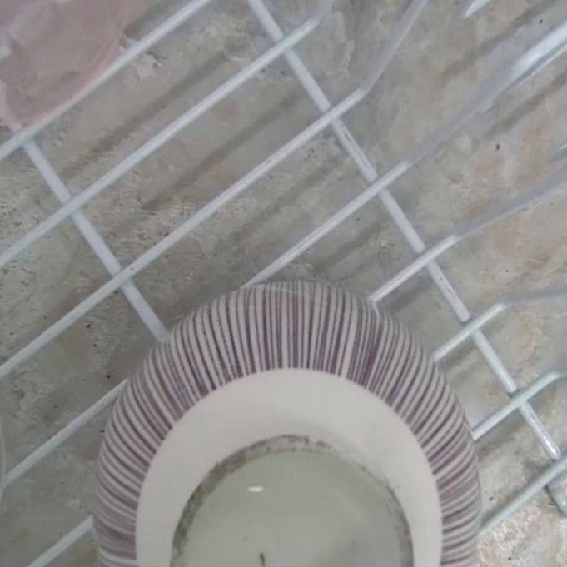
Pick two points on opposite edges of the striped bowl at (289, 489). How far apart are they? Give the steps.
Actual size ~ 9.1 cm
Edge pixels: (99, 499), (479, 499)
Size in pixels = 479 - 99 = 380 px
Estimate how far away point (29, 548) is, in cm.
19.3
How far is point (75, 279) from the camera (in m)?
0.196
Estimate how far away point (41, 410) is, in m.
0.194
